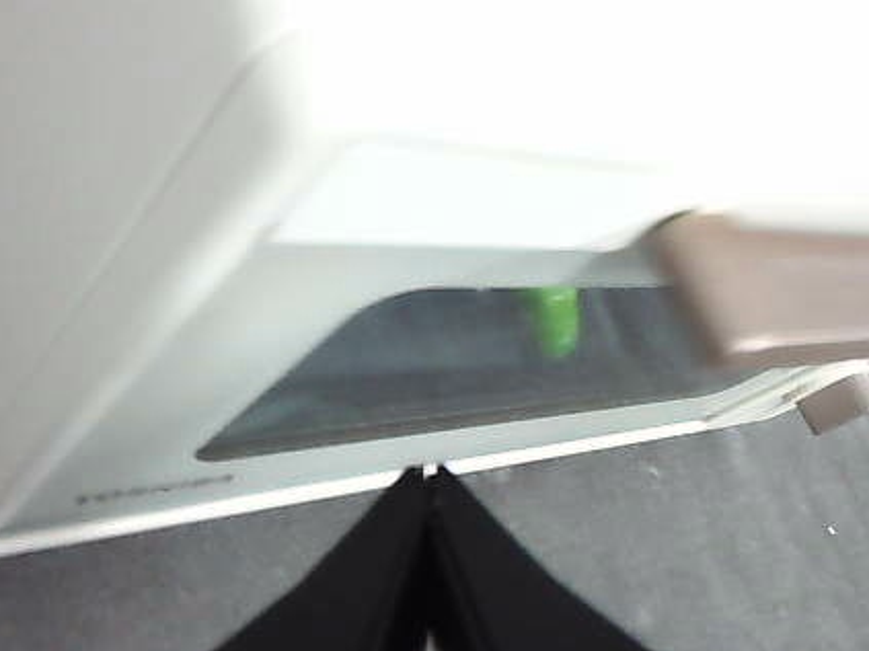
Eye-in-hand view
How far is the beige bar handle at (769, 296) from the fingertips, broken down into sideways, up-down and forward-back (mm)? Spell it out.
fifty-eight millimetres right, seventeen millimetres up, forty-six millimetres forward
